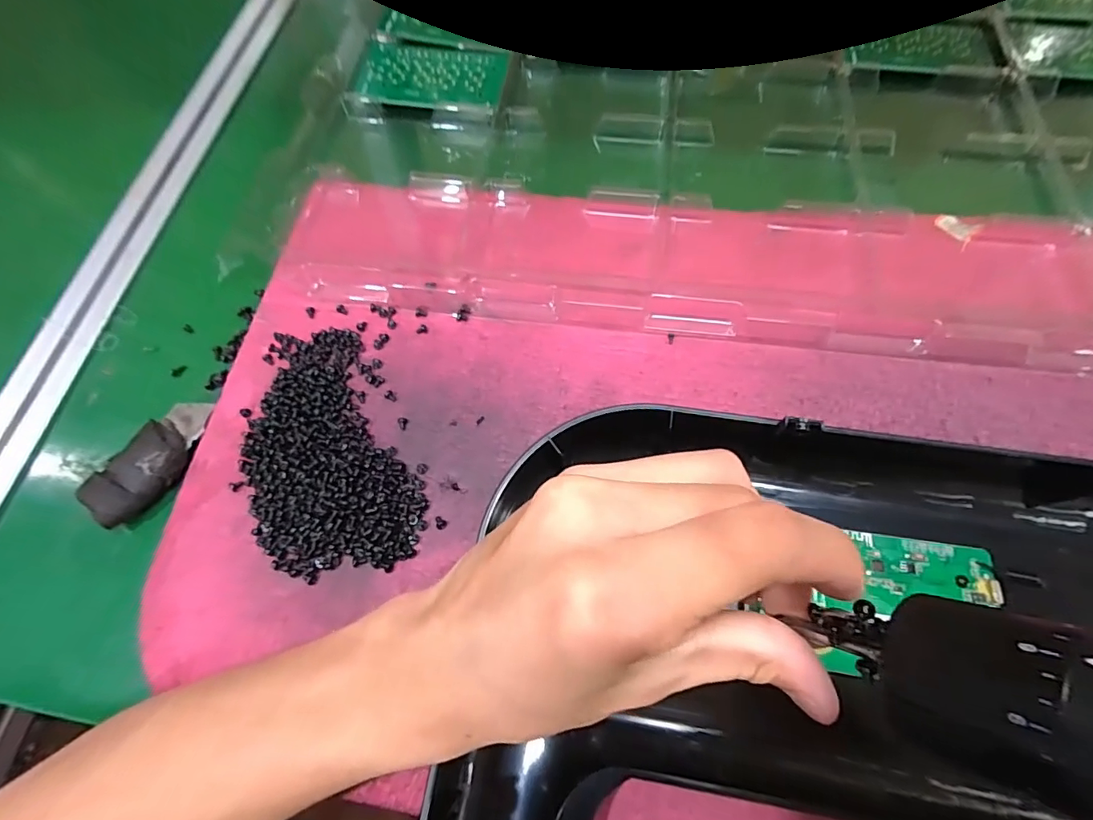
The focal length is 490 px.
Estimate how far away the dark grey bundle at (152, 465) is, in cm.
26.3
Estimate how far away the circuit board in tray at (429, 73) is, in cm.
36.9
